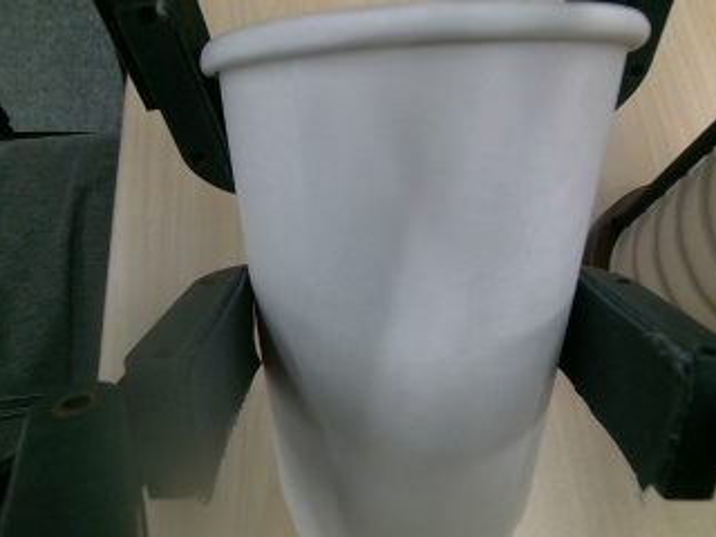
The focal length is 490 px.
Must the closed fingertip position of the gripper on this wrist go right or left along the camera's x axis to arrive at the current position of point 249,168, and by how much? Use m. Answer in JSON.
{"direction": "left", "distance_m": 0.028}

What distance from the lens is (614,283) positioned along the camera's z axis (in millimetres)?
87

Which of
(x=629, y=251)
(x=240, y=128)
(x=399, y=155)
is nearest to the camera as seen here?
(x=399, y=155)

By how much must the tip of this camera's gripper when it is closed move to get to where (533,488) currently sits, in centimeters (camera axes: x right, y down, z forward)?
(6.0, 8.1, 8.0)

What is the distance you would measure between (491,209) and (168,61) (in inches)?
2.24

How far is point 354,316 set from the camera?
0.232 feet

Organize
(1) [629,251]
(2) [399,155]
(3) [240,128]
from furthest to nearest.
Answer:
(1) [629,251] > (3) [240,128] > (2) [399,155]

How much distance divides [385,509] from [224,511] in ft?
0.415

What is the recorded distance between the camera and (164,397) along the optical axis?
6.4 cm

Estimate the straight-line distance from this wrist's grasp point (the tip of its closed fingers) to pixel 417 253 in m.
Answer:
0.048

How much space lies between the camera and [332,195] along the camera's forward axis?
0.065 meters

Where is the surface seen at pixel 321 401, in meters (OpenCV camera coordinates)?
(-0.006, 0.022, 0.080)

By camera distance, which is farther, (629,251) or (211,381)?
(629,251)

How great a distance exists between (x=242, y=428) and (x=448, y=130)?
16.9cm

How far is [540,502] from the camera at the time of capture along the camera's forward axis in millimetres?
190

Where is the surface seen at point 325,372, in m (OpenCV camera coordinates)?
(-0.005, 0.016, 0.077)

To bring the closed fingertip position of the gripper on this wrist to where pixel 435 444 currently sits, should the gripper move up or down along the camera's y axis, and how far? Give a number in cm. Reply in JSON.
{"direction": "down", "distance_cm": 2.2}

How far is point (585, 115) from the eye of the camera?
65 mm

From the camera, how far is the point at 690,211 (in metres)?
0.164

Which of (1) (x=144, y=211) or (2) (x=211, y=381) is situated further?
(1) (x=144, y=211)

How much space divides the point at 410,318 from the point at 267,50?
1.71 inches

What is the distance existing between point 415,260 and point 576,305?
40mm

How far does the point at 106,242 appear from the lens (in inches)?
11.05

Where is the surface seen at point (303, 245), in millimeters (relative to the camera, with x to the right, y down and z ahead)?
(-8, -3, 70)

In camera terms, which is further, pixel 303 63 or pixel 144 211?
pixel 144 211

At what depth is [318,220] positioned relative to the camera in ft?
0.220
